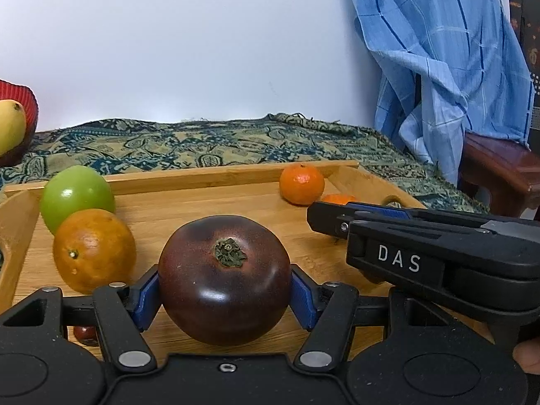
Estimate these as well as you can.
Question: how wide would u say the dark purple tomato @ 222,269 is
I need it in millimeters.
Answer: Around 55 mm, I'd say.

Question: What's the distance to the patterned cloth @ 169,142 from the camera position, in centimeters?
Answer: Somewhere near 43.8 cm.

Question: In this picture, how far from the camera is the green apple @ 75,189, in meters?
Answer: Roughly 0.199 m.

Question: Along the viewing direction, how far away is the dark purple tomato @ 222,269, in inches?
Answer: Somewhere near 4.7 in.

